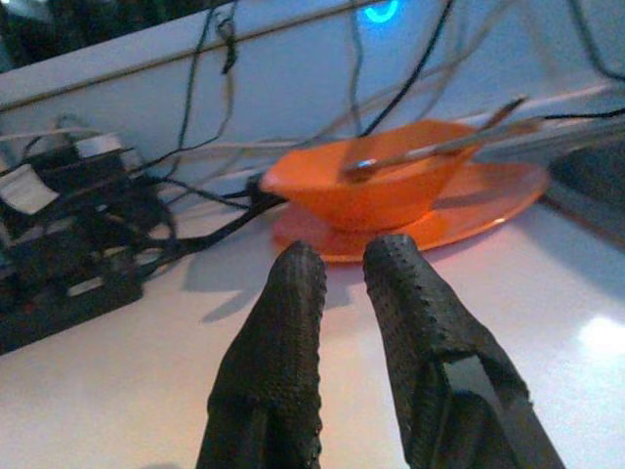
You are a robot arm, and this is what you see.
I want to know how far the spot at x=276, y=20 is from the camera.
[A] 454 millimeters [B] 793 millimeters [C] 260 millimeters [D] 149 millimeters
[A]

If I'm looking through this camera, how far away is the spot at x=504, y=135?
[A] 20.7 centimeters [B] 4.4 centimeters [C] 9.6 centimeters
[A]

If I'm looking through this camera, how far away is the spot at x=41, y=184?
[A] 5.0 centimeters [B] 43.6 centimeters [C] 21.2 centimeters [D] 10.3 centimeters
[B]

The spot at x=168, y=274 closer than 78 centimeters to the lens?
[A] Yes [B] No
[A]

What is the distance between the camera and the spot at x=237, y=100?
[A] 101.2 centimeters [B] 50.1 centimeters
[B]

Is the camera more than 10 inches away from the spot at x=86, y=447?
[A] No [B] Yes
[A]

